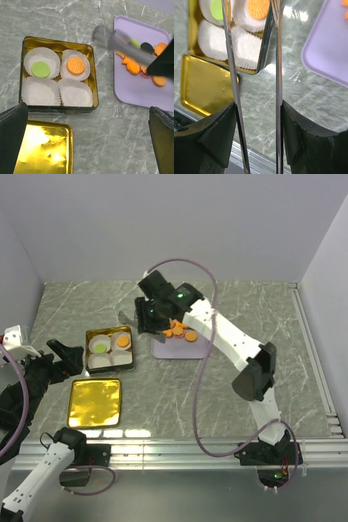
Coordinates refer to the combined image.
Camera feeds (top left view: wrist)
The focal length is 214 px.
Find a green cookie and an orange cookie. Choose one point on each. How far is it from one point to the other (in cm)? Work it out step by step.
Green cookie: at (40, 68), depth ≈ 50.5 cm
Orange cookie: at (75, 66), depth ≈ 54.4 cm
Difference in the image plane ≈ 8.1 cm
Depth difference = 54.4 - 50.5 = 3.9 cm
Distance = sqrt(difference in the image plane^2 + depth difference^2) = sqrt(8.1^2 + 3.9^2) = 9.0 cm
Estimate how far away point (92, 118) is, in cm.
52.1
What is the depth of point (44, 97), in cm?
48.5
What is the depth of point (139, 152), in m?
0.532
